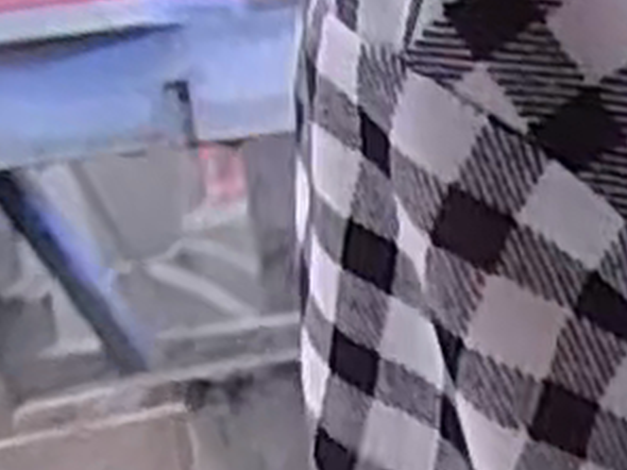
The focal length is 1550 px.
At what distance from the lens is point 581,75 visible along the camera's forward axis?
17.4 centimetres

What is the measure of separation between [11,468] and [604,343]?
0.468 m

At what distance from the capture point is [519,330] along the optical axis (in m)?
0.181

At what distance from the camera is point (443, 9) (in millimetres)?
177

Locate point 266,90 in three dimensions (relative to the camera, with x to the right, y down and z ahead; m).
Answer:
(-0.026, -0.083, 0.890)

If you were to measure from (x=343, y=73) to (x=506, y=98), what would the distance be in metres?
0.025

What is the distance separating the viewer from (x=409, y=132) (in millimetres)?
183

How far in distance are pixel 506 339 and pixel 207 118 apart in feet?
2.273

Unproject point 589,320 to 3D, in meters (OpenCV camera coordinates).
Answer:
(0.033, 0.010, 0.183)

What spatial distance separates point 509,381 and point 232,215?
258.1 cm

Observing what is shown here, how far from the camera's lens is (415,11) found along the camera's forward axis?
0.180 meters

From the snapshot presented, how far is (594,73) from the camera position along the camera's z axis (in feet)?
0.571

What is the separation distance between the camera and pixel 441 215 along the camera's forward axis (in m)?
0.181

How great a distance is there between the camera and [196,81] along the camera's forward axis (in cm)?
86.6

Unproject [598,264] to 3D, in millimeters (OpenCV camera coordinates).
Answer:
(33, 3, 178)

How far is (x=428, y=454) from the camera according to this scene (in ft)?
0.673
